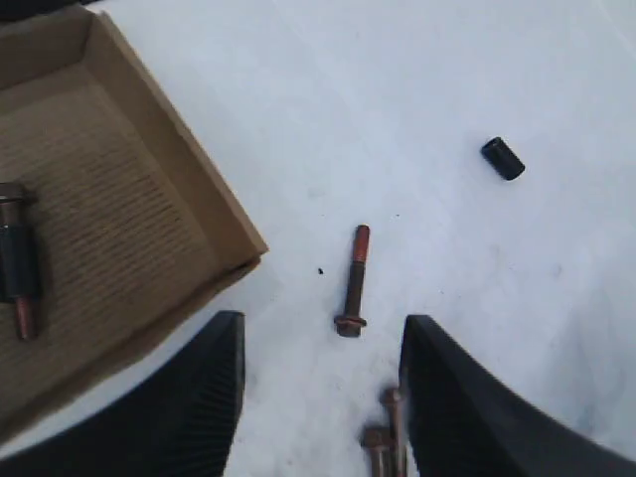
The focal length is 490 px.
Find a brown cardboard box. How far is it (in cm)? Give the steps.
Pixel: (144, 233)
Edges: (33, 223), (249, 223)
Span in pixels = 249 − 33 = 216 px
Real span ≈ 10.6 cm
Distance from the camera = focal length × real span ÷ span in pixels = 490 × 10.6 ÷ 216 = 24.0 cm
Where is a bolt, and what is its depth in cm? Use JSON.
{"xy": [350, 325], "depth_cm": 28.7}
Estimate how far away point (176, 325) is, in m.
0.246
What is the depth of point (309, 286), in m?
0.299
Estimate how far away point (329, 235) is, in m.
0.315
